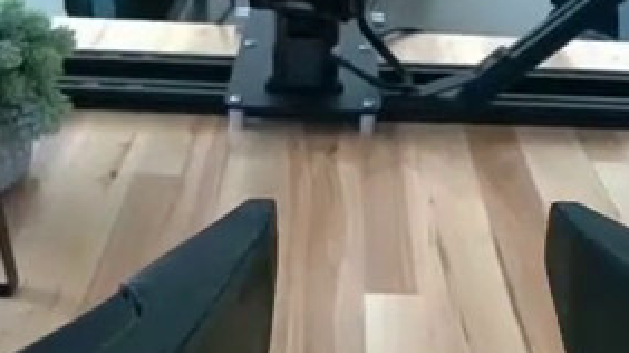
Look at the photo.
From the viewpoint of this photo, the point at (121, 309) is 72 mm away.
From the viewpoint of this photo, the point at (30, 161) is 524 mm away.
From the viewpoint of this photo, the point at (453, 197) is 524 mm away.
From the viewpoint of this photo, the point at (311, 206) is 514 mm away.
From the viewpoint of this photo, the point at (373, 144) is 583 mm away.
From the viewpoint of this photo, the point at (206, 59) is 655 mm away.
